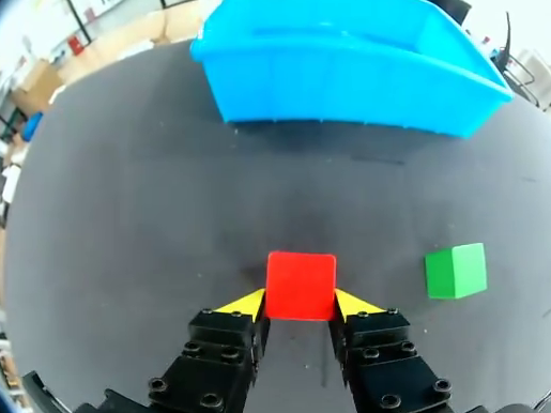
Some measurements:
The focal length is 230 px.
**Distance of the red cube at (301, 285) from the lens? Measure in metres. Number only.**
0.098

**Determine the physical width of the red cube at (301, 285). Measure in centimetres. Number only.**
3.2

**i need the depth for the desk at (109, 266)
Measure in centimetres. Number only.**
11.6

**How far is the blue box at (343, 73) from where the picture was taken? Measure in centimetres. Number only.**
11.4

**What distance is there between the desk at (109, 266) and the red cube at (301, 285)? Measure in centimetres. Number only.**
14.0

